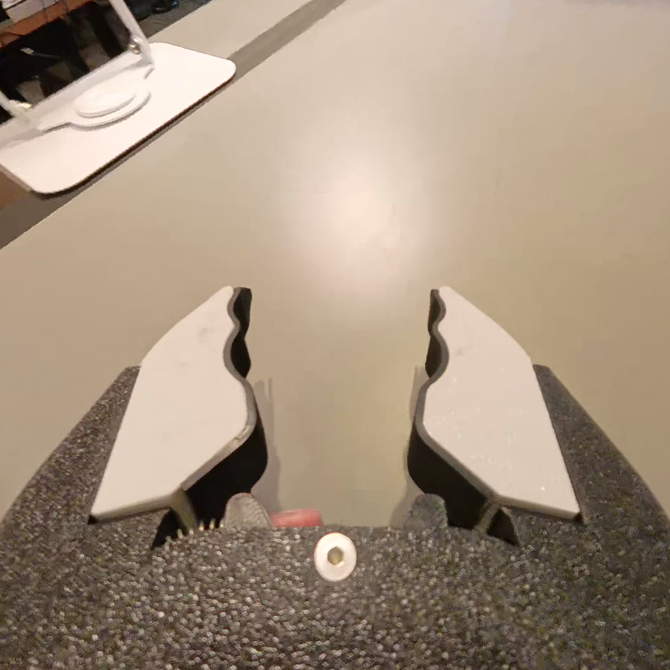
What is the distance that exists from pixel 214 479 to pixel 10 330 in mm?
248

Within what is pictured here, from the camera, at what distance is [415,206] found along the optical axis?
0.757 ft

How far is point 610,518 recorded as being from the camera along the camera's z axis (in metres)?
0.059

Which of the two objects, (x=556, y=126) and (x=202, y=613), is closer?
(x=202, y=613)

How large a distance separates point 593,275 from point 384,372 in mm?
126

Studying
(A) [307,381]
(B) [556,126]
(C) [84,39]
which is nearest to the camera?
(A) [307,381]

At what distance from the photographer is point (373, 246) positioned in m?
0.221

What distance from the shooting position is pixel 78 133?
0.327 m

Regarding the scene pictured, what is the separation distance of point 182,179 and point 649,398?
32.7cm

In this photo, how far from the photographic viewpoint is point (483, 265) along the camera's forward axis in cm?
20.2

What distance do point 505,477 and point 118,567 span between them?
6.4cm

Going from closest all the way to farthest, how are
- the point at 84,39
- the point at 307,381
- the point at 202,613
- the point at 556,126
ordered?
the point at 202,613 → the point at 307,381 → the point at 556,126 → the point at 84,39

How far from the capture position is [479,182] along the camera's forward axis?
232 millimetres

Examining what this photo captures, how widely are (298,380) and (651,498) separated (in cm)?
14.4

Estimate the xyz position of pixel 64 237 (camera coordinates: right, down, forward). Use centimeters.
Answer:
(-20.4, -7.5, 26.6)

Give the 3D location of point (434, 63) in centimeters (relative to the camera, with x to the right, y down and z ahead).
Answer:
(9.2, -24.9, 30.8)

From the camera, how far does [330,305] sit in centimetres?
20.4

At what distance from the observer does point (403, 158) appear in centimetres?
25.4

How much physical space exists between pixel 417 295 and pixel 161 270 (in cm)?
16.8

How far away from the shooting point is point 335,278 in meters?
0.213

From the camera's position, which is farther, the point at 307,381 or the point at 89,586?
the point at 307,381

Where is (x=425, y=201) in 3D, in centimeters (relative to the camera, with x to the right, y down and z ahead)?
(6.2, -9.1, 23.2)
